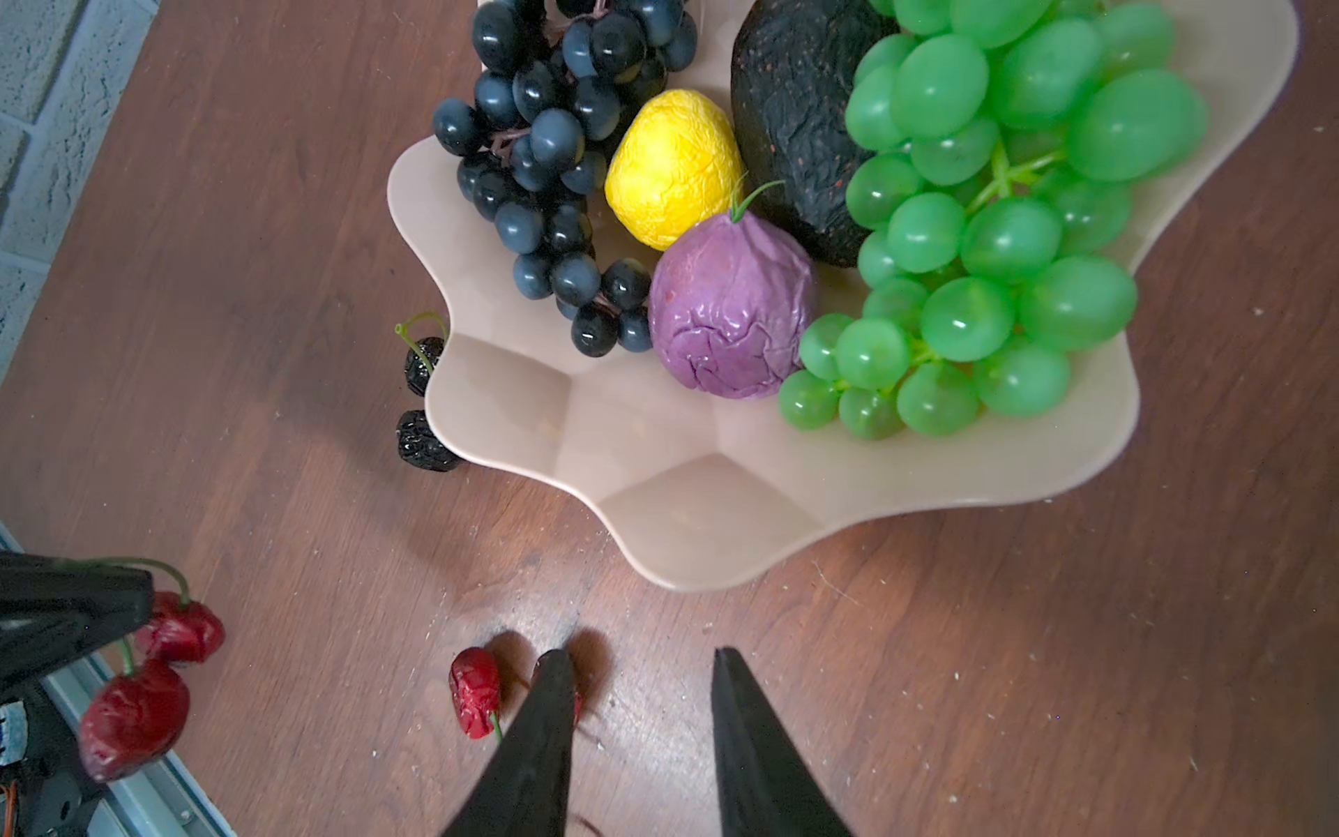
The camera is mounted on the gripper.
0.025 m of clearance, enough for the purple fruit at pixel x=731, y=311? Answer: No.
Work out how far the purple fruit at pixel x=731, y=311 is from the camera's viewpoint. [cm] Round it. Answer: 14 cm.
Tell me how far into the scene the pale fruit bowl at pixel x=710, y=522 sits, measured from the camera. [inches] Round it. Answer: 6 in.
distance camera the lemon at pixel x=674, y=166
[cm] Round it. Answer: 16 cm.
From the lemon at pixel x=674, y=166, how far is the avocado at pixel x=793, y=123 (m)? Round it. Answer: 0.04 m.
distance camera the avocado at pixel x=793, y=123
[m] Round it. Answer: 0.15 m.
